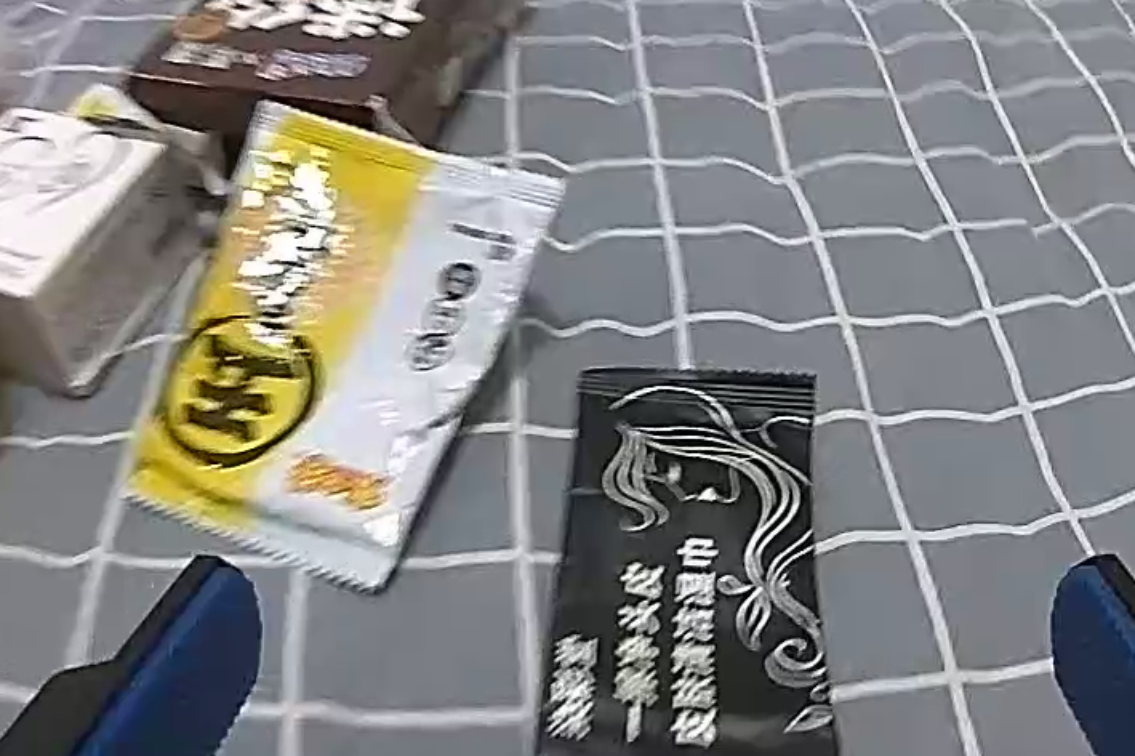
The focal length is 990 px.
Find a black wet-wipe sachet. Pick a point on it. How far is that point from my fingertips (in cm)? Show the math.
Where the fingertips would meet: pixel (672, 573), depth ≈ 12.9 cm
Black wet-wipe sachet: pixel (689, 705), depth ≈ 18.6 cm
Forward = object depth − fingertip depth = 18.6 − 12.9 = 5.7 cm
Right of the fingertips ≈ 0.4 cm
Down from the fingertips ≈ 4.4 cm
Total distance = √(forward² + right² + down²) = √(5.7² + 0.4² + 4.4²) = 7.2 cm
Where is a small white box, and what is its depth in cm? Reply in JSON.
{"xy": [66, 220], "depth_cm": 22.7}
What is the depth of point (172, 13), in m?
0.38
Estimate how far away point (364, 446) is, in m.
0.22
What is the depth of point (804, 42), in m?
0.39
